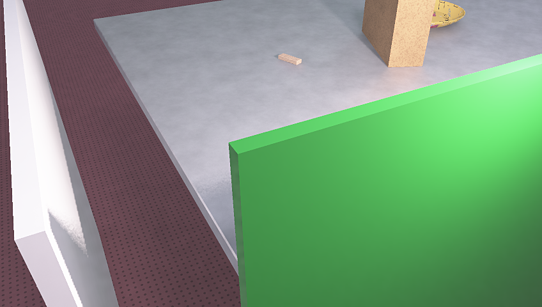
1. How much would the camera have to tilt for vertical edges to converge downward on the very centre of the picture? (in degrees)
55
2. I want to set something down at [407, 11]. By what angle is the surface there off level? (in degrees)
90
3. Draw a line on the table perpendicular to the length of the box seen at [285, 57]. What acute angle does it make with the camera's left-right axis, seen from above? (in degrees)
48
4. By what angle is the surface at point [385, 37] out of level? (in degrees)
90
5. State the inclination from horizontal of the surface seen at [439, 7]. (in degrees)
35
